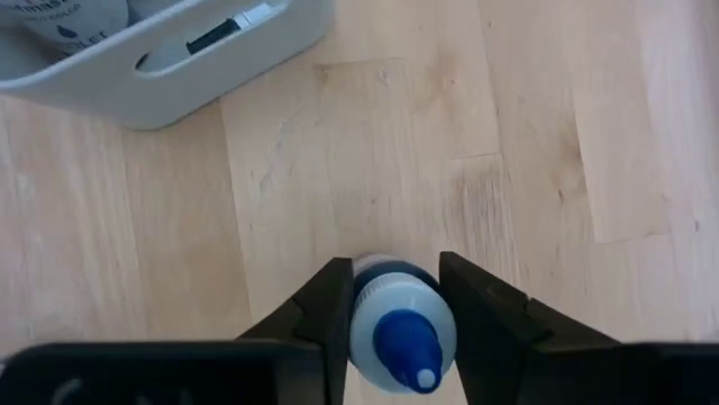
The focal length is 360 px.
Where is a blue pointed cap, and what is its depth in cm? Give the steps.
Location: (396, 322)
Opposite edges: (384, 316), (438, 382)
Size in the image = √((438 - 384)² + (382 - 316)²) = 85 px
Real size ≈ 1.7 cm
Distance from the camera = focal length × real size / size in the image = 360 × 1.7 / 85 = 7.2 cm
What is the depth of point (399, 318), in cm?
7.6
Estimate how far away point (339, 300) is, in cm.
7.2
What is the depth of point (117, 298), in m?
0.163
